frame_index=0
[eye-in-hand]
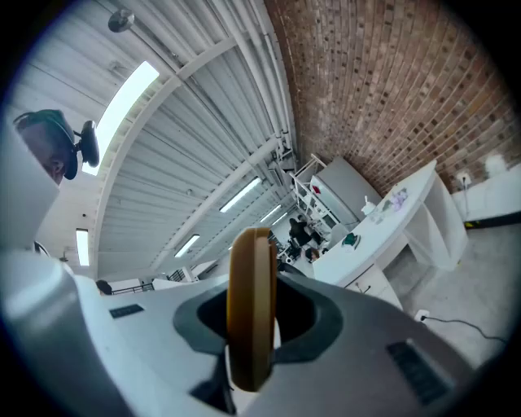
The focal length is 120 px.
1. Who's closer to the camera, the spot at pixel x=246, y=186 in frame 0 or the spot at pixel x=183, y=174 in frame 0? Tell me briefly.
Going with the spot at pixel x=183, y=174 in frame 0.
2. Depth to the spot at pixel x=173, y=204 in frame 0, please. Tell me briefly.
The spot at pixel x=173, y=204 in frame 0 sits about 7.4 feet away.
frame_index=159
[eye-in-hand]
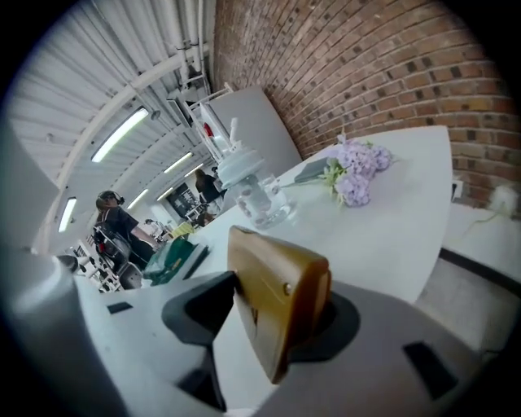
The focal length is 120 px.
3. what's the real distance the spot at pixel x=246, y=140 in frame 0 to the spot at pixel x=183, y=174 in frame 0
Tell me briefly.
About 4.5 feet, straight-line.
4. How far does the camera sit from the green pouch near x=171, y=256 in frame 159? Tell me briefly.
That's 0.7 feet.
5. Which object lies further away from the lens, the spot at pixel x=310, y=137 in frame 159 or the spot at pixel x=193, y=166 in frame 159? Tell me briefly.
That would be the spot at pixel x=193, y=166 in frame 159.
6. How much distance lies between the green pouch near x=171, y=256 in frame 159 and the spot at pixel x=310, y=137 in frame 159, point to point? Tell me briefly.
I get 3.9 feet.
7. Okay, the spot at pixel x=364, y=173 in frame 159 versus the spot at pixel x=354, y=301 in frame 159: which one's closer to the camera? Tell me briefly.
Pretty sure it's the spot at pixel x=354, y=301 in frame 159.
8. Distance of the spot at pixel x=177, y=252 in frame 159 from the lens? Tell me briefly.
Depth: 0.8 feet.
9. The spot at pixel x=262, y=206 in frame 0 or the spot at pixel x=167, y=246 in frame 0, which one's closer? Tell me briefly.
The spot at pixel x=167, y=246 in frame 0 is in front.
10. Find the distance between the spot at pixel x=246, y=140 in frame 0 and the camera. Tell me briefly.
The spot at pixel x=246, y=140 in frame 0 sits about 7.3 feet away.
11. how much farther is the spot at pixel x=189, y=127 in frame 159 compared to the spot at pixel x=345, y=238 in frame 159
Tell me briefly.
Close to 8.0 feet.
